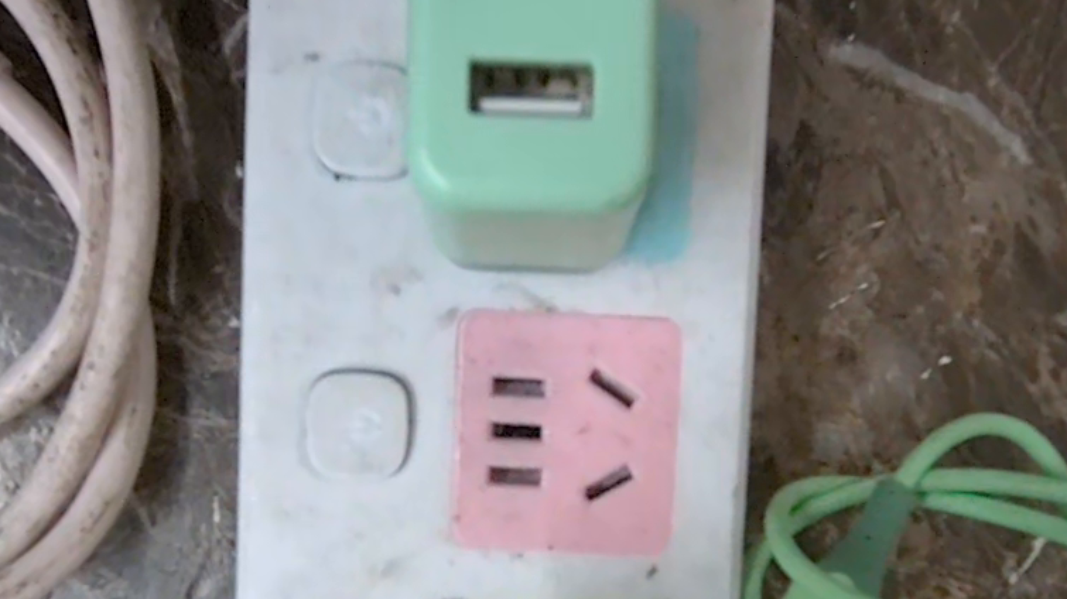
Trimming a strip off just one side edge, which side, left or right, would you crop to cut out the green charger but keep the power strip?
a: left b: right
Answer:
b: right
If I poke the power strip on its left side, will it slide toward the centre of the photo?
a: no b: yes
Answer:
b: yes
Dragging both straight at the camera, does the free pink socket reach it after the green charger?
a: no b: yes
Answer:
b: yes
